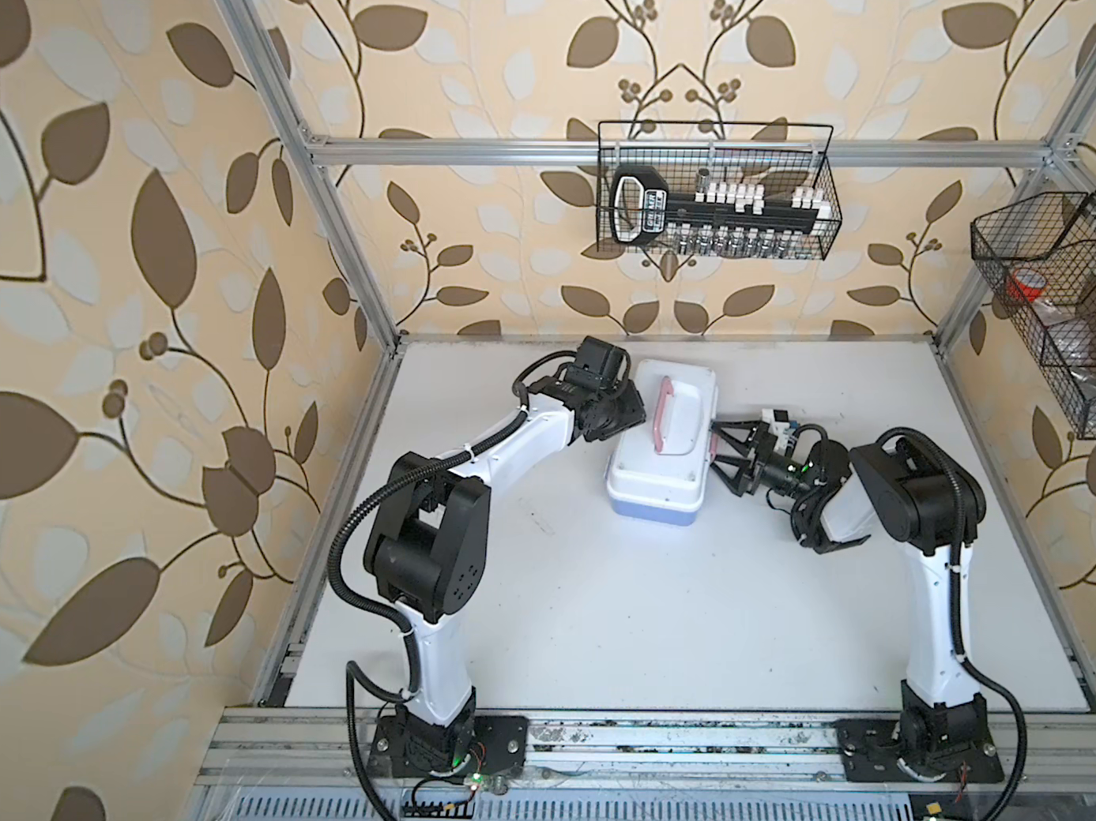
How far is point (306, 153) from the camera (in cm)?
92.8
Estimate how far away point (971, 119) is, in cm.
91.0
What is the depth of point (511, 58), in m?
0.84
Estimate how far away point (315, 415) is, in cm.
100.9
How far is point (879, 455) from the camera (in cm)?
67.2
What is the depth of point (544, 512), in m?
0.98
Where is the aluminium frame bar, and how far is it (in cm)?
(581, 155), 91.4 cm
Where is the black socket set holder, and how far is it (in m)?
(713, 218), 0.851 m
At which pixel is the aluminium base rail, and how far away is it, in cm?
(244, 750), 76.5 cm
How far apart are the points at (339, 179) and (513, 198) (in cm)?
29.5
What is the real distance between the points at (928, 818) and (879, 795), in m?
0.07
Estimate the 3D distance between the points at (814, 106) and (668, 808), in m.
1.00
